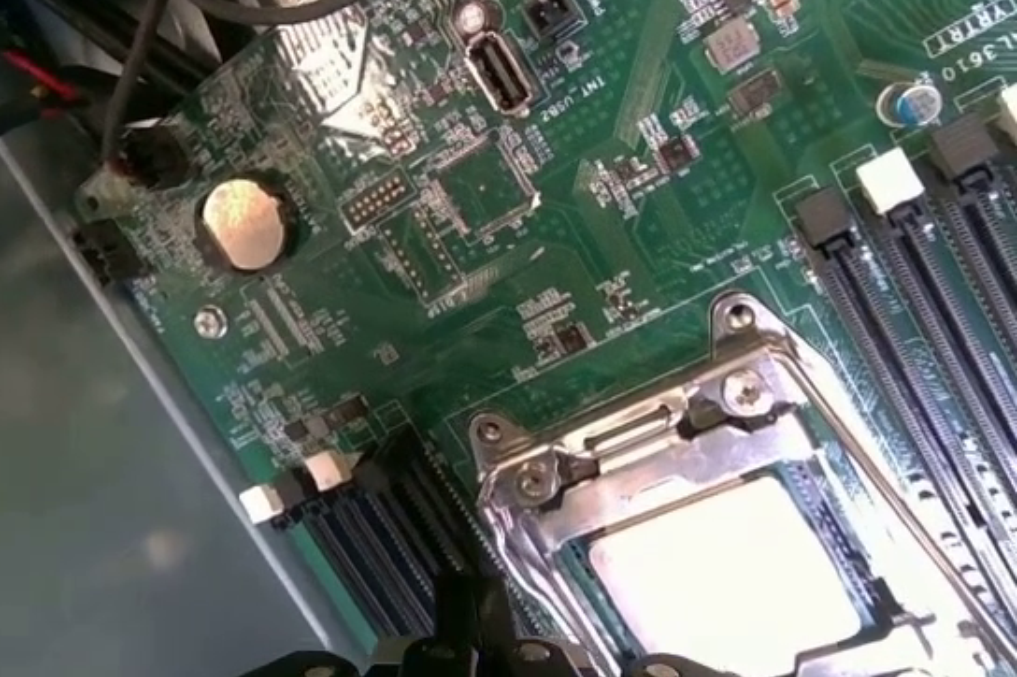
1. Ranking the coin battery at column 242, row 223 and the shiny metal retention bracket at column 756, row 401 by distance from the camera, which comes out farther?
My answer is the coin battery.
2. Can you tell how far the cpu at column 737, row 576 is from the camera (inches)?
Roughly 5.7 in.
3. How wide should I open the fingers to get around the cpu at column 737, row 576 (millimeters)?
roughly 43 mm
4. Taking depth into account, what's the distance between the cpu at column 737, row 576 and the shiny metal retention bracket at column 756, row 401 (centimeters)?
I'd say 3.7 cm.
